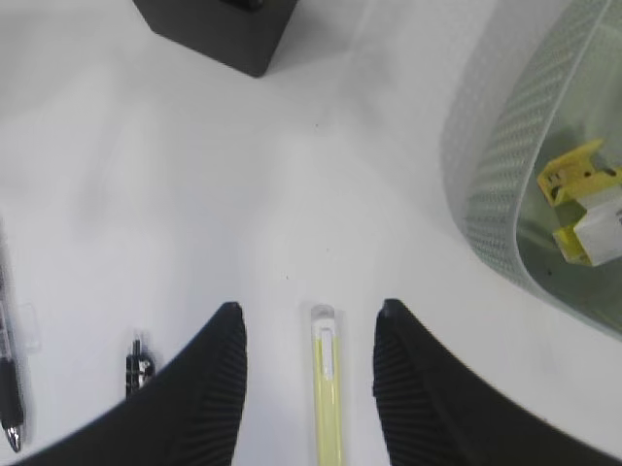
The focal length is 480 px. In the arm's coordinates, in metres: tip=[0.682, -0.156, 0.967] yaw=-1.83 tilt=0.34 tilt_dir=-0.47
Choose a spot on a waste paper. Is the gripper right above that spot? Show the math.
Waste paper: at (583, 203)
Spot straight below the gripper: (282, 229)
Offset right in the image ≈ 0.183 m
Offset up in the image ≈ 0.015 m
Image right, in the arm's axes = (cos(yaw), sin(yaw)) = (cos(-1.83), sin(-1.83)) = (-0.256, -0.967)
Image up, in the arm's axes = (-sin(yaw), cos(yaw)) = (0.967, -0.256)
Move = offset right * image right + offset up * image up = 0.183 * (-0.256, -0.967) + 0.015 * (0.967, -0.256) = (-0.032, -0.181) m
Target = tip + move = (0.682, -0.156) + (-0.032, -0.181) = (0.650, -0.337) m
Distance to move = sqrt((-0.032)^2 + (-0.181)^2) = 0.184 m
Lined up (within 0.02 m)? 0.184 >= 0.02, so no
